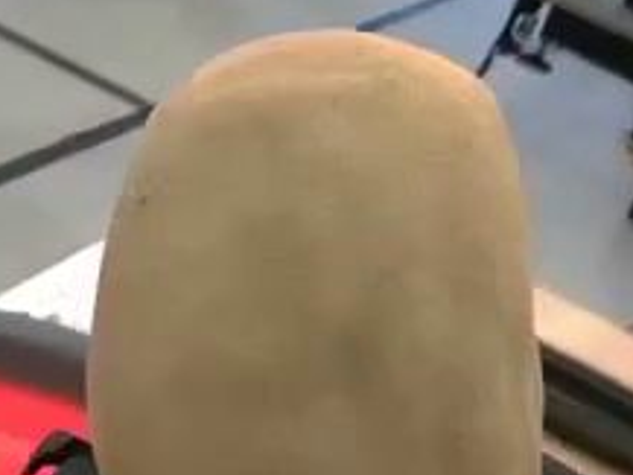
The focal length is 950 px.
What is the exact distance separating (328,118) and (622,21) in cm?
100.8

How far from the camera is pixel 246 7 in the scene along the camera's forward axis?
3.898m

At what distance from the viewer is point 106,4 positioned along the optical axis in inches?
138.10

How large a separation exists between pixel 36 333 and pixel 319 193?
0.149m

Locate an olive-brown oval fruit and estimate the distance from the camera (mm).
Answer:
[319,374], 85 mm

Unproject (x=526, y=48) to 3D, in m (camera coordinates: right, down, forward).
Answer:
(0.244, -0.222, 1.165)

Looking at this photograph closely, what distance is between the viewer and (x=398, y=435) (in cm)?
8.5

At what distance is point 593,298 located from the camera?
2.707 meters

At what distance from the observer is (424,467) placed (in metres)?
0.085

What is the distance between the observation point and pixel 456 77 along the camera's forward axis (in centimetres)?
9.6

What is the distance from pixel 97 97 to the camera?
283.9cm

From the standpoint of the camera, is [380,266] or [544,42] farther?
[544,42]

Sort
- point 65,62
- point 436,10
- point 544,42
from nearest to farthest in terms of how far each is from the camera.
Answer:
point 544,42 → point 65,62 → point 436,10

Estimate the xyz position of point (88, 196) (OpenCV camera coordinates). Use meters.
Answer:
(-0.579, -0.102, 2.361)

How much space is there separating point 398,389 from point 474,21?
15.180 ft

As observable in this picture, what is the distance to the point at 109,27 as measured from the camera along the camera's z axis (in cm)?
332.7

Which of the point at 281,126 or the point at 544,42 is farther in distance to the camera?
the point at 544,42

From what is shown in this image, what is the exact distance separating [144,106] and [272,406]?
9.452 feet
